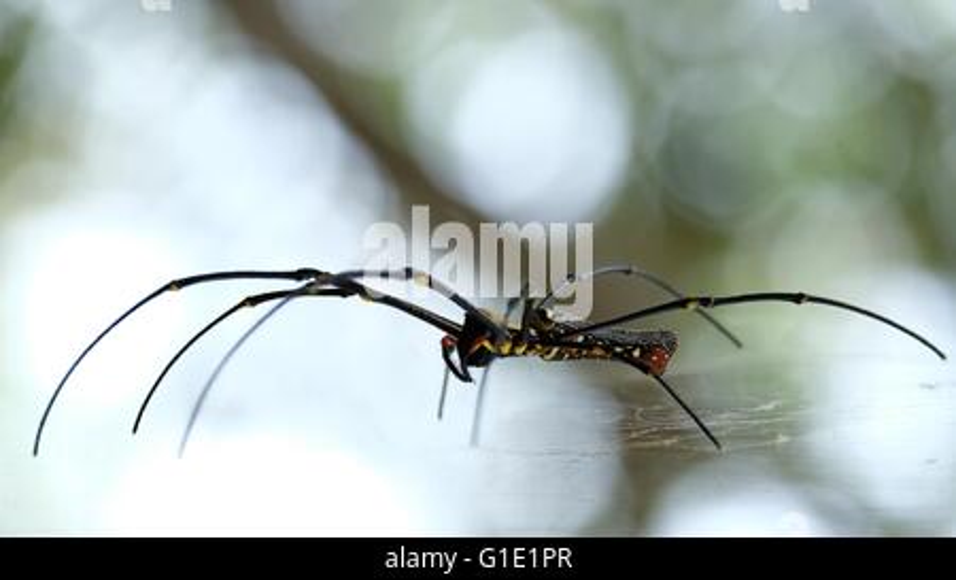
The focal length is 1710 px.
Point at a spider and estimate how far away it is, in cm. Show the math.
Pixel: (474, 330)
Edge pixels: (73, 362), (940, 349)
Size in pixels = sqrt((940 - 73)^2 + (362 - 349)^2) = 867 px
Real size: about 14.5 cm
Depth = focal length * real size / size in pixels = 1710 * 14.5 / 867 = 28.6 cm
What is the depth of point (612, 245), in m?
0.38
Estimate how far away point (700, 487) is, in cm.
31.3
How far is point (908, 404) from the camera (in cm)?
31.0
